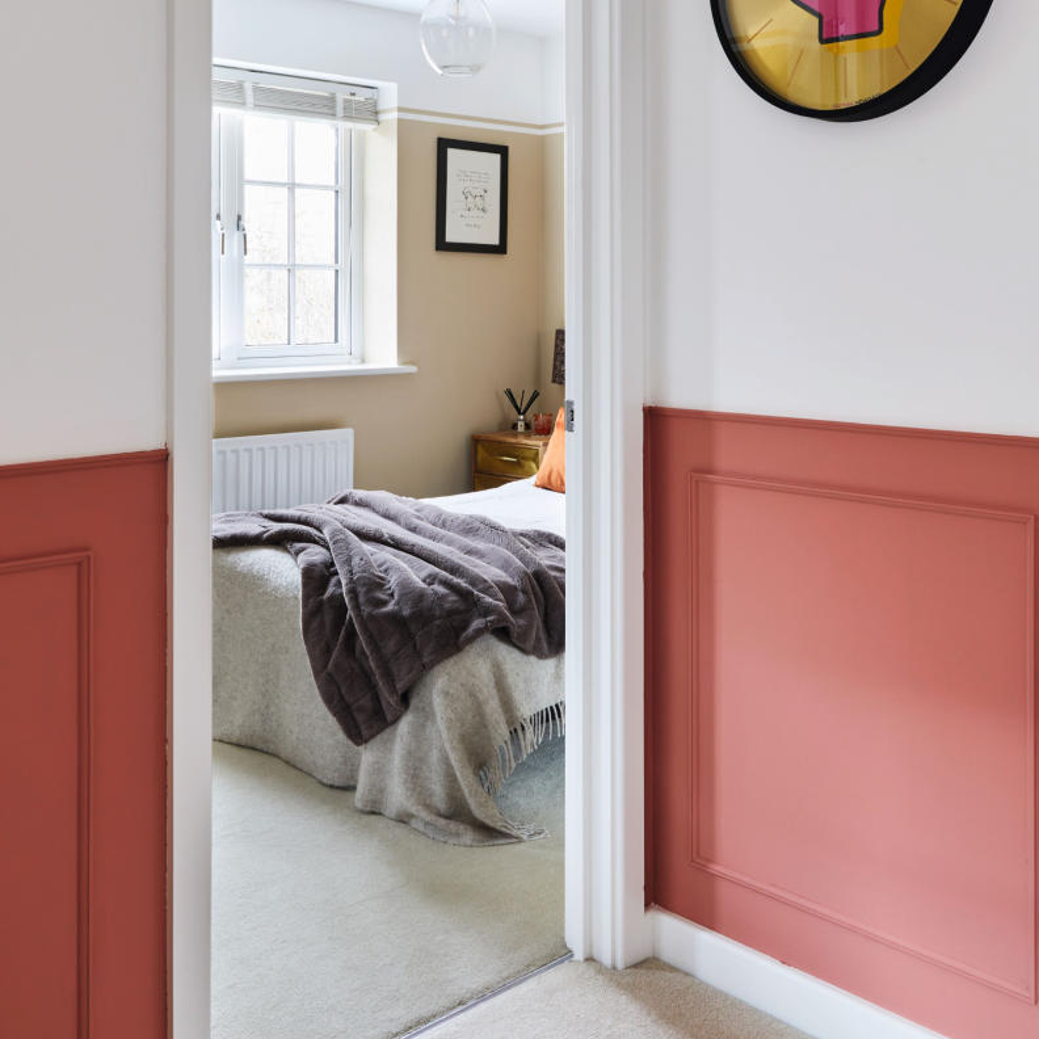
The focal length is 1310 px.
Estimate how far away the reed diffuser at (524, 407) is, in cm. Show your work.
Edges: (523, 389), (523, 432)
Physical size ≈ 20.5 cm
Size in the image = 432 − 389 = 43 px
Distance from the camera = focal length × physical size / size in the image = 1310 × 20.5 / 43 = 624.5 cm
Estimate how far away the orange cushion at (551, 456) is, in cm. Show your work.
Edges: (563, 407), (563, 494)
Physical size ≈ 32.9 cm
Size in the image = 494 − 407 = 87 px
Distance from the camera = focal length × physical size / size in the image = 1310 × 32.9 / 87 = 495.4 cm
